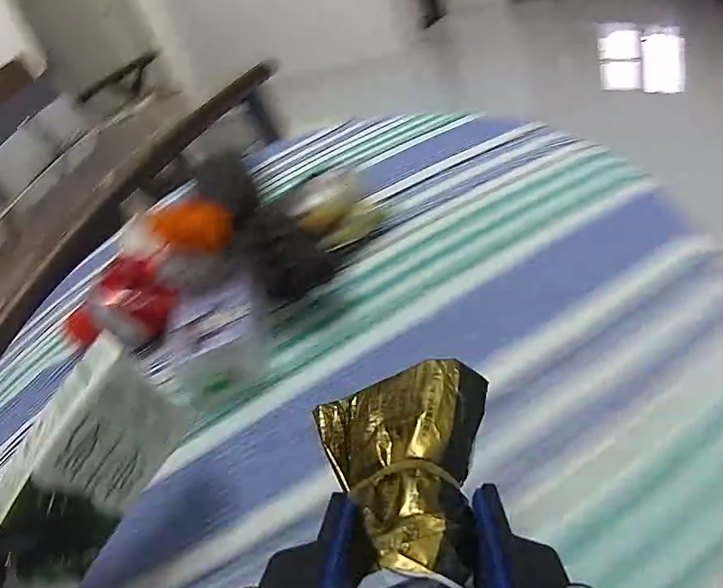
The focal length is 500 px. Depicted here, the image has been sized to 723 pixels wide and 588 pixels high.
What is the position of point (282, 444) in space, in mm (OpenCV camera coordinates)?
(-41, 74, 239)

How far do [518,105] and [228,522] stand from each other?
1.762m

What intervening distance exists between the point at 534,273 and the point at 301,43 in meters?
2.771

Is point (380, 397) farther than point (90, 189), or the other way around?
point (90, 189)

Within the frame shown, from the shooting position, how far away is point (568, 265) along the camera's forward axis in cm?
26.8

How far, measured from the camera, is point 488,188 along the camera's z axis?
357mm

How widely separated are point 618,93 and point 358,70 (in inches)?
59.95

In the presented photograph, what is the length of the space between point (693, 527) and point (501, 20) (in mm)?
3473

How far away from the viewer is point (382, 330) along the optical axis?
0.277m

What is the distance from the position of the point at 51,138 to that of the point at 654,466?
2370 millimetres

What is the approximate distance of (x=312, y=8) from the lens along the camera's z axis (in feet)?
7.923

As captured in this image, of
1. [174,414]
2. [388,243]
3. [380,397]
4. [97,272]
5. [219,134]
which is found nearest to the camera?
[380,397]

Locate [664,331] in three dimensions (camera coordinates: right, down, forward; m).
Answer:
(0.148, 0.013, 0.211)

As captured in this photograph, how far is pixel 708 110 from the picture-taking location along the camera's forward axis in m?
1.330

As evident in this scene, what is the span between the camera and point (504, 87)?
6.022 feet

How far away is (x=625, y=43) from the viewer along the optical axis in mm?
2044

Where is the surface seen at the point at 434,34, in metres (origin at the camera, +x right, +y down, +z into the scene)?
(0.424, -1.738, 2.940)

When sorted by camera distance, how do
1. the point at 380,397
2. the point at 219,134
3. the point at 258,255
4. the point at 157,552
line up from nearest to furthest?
the point at 380,397 → the point at 157,552 → the point at 258,255 → the point at 219,134

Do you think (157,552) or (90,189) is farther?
(90,189)

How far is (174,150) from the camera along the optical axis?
745 millimetres

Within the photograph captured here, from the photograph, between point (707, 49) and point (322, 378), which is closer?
point (322, 378)

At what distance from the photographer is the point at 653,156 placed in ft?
3.854

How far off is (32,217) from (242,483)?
2.790ft
